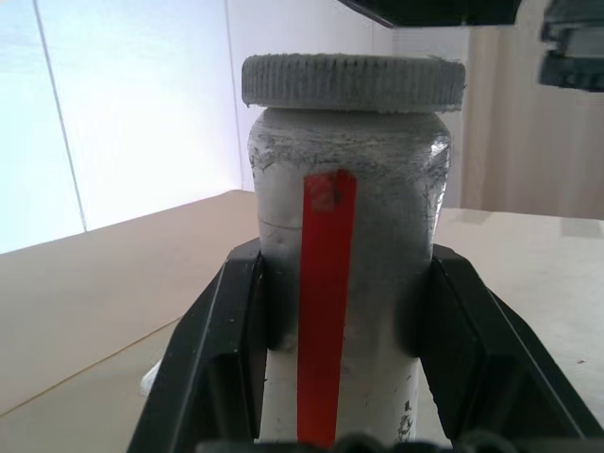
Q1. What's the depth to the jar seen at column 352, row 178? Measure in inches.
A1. From the lens, the jar seen at column 352, row 178 is about 2.6 in away.

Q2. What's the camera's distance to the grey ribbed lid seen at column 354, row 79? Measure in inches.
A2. From the lens, the grey ribbed lid seen at column 354, row 79 is about 2.5 in away.

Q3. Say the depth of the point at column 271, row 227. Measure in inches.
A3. The distance from the camera to the point at column 271, row 227 is 3.0 in.

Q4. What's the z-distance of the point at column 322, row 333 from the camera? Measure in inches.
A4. Looking through the camera, the point at column 322, row 333 is about 3.0 in away.

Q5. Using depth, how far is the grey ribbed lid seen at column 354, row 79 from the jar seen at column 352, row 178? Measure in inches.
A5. The distance of the grey ribbed lid seen at column 354, row 79 from the jar seen at column 352, row 178 is about 0.7 in.

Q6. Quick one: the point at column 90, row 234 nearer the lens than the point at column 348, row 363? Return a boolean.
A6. false

